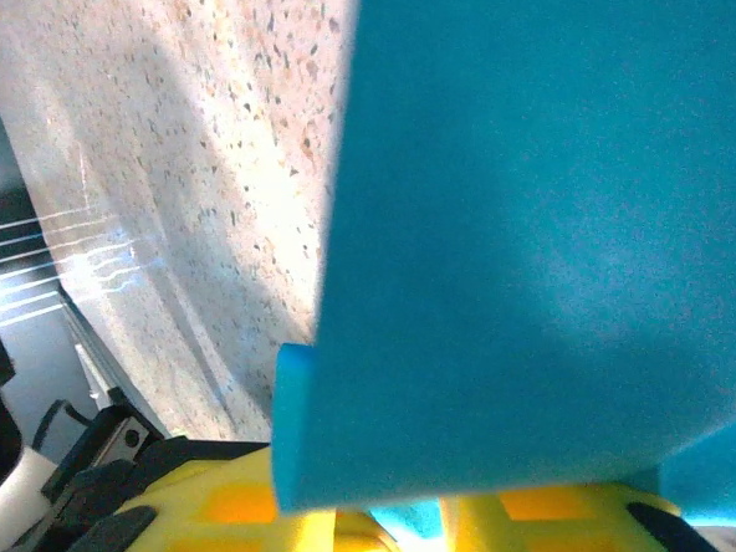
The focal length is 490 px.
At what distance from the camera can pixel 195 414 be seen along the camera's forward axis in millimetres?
253

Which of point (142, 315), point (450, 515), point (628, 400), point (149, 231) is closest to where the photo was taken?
point (628, 400)

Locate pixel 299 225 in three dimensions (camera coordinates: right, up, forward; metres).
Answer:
(-0.016, 0.011, 0.111)

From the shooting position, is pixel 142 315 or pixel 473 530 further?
pixel 142 315

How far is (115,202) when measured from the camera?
233 mm

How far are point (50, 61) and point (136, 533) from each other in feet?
0.852

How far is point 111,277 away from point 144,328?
0.051 metres

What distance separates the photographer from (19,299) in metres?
0.573

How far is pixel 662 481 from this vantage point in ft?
0.195

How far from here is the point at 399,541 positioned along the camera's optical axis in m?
0.112

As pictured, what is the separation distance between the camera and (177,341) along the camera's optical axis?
0.230 meters

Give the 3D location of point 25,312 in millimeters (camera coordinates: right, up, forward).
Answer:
(-404, -43, 581)

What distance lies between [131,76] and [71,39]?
0.220ft

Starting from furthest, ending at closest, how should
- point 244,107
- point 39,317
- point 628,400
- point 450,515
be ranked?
point 39,317 > point 244,107 > point 450,515 > point 628,400

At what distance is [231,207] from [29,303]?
578 mm

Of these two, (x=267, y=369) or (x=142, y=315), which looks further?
(x=142, y=315)

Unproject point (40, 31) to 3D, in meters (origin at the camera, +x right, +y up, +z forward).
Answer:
(-0.157, 0.117, 0.235)

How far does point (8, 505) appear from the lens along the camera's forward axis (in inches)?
5.44

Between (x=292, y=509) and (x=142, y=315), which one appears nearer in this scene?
(x=292, y=509)

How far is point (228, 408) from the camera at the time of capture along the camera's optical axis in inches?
7.99

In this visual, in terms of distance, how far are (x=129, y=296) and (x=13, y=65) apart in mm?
181

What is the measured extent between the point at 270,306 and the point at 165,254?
83mm

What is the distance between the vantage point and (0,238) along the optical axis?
1.778ft
